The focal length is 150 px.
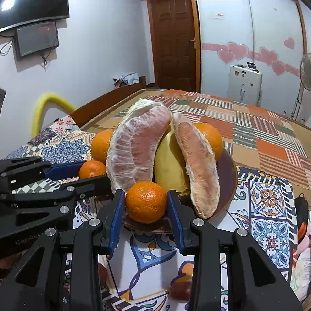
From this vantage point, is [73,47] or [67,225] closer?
[67,225]

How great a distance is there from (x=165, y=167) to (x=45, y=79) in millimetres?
1383

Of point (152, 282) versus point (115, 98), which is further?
point (115, 98)

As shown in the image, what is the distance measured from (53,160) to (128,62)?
2.179 meters

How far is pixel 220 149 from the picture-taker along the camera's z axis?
178 millimetres

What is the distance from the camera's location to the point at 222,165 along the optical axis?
19.1 centimetres

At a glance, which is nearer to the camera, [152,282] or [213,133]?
[152,282]

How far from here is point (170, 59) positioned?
7.315 ft

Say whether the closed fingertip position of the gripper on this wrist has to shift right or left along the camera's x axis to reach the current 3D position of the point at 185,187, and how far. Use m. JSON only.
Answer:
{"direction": "right", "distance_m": 0.037}

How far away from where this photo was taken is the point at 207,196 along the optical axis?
125mm

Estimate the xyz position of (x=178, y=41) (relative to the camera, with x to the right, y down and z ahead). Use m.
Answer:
(0.437, -1.937, 1.938)

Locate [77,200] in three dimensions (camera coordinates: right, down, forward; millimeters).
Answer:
(-67, 38, 110)

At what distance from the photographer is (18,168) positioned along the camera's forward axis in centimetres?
10.2

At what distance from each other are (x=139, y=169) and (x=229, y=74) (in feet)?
5.382

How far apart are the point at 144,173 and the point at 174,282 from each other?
0.115 metres

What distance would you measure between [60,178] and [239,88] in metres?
1.698

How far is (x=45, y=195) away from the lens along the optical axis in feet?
0.280

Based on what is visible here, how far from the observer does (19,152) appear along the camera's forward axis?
401 millimetres

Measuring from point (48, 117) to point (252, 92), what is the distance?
2.020 m

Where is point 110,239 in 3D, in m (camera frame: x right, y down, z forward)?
(-0.023, 0.045, 0.066)

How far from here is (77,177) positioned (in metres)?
0.209

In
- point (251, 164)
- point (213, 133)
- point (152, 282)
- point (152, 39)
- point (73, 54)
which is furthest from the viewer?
point (152, 39)

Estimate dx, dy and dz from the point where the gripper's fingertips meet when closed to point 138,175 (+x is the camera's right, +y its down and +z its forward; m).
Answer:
(-0.009, -0.019, 0.021)

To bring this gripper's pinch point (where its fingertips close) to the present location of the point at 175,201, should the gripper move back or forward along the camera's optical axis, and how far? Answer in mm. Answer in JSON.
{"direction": "back", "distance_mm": 28}

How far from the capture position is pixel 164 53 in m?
2.191

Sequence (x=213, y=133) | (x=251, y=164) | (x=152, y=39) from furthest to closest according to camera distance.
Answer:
(x=152, y=39) → (x=251, y=164) → (x=213, y=133)

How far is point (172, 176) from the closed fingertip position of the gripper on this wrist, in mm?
34
